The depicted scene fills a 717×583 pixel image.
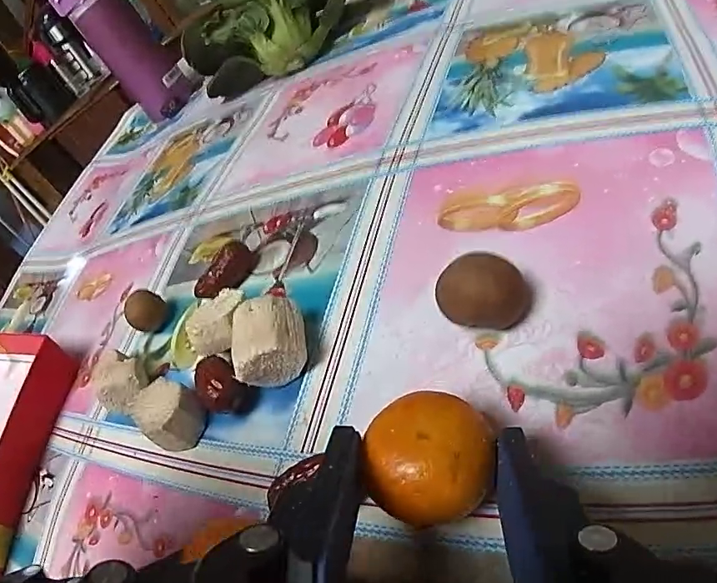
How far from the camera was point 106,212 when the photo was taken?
1.412ft

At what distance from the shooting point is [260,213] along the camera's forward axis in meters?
0.265

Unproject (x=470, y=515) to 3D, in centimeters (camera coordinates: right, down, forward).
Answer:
(2.8, 5.8, 12.1)

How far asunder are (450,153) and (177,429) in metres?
0.161

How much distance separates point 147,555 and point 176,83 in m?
0.502

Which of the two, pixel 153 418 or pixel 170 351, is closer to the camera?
pixel 153 418

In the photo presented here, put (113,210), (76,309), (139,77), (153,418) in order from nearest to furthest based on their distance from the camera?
(153,418)
(76,309)
(113,210)
(139,77)

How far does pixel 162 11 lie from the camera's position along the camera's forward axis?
130.0 centimetres

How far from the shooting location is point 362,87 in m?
0.310

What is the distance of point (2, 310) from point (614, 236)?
51.3 centimetres

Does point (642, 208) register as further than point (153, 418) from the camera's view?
No

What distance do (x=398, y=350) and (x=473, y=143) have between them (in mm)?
104

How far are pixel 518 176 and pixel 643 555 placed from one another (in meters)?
0.152

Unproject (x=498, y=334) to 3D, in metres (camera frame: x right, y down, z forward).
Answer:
(0.042, 0.013, 0.151)

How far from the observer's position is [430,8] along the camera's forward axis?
358 millimetres

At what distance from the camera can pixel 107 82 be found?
1384 millimetres

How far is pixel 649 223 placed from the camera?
14.6cm

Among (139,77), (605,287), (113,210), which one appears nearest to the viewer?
(605,287)

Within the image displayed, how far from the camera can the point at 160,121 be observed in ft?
1.745

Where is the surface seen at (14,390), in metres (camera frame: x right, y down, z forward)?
(-0.250, 0.067, 0.304)

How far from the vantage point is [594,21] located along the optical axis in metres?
0.242

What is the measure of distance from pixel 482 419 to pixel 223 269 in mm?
150

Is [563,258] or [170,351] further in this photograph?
[170,351]
